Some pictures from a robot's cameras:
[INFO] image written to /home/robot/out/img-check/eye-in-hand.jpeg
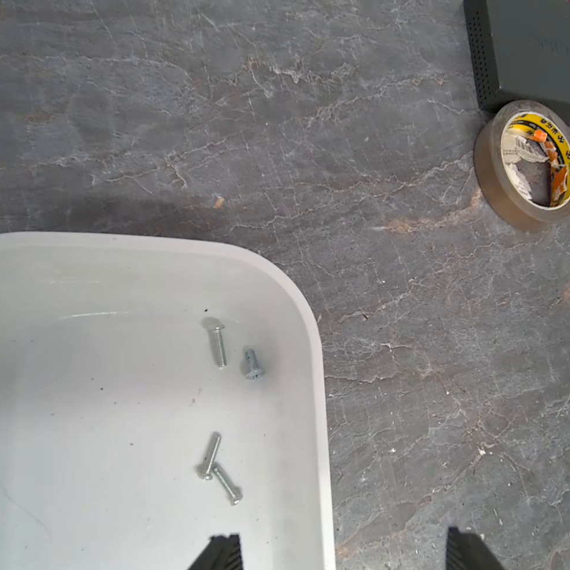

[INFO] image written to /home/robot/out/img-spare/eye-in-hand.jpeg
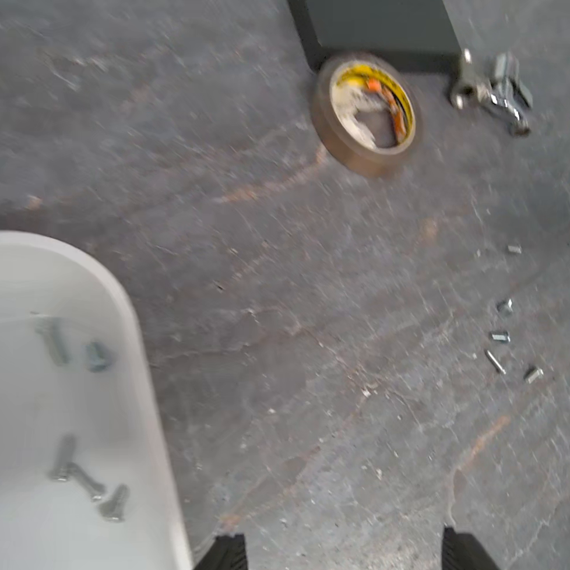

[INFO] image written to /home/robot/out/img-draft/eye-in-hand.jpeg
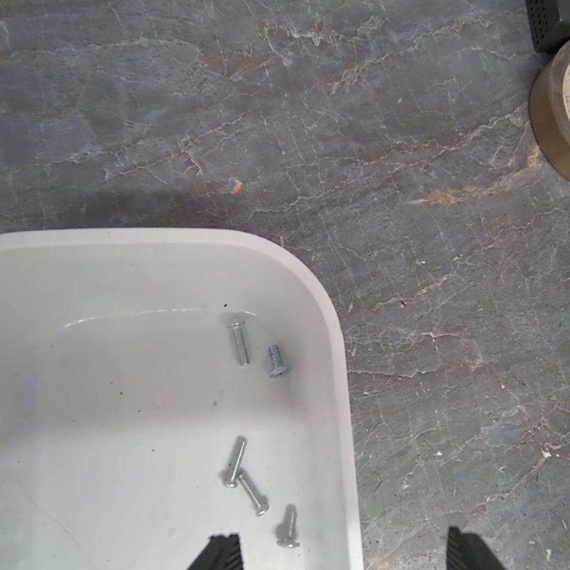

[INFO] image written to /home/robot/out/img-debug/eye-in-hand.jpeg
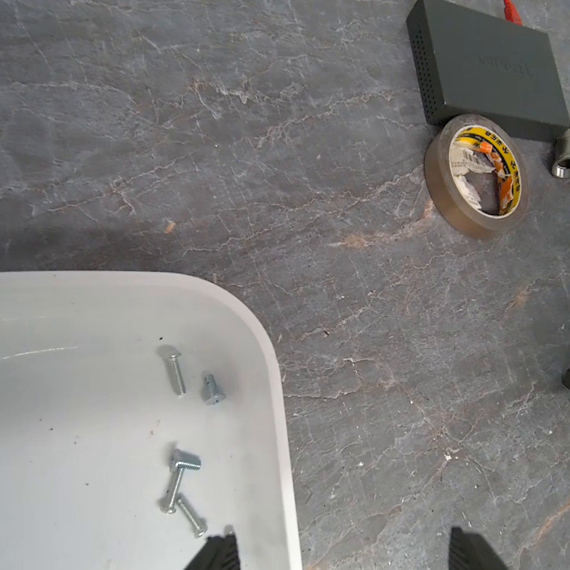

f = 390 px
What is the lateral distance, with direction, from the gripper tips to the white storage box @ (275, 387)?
Left: 0.028 m
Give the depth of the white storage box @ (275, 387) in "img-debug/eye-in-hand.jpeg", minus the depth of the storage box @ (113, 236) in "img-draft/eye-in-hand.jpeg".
0.035 m
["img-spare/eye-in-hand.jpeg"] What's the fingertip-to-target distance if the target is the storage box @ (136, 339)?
Roughly 0.135 m
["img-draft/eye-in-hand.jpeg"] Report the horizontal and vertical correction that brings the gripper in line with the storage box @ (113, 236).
Left: 0.084 m; up: 0.054 m
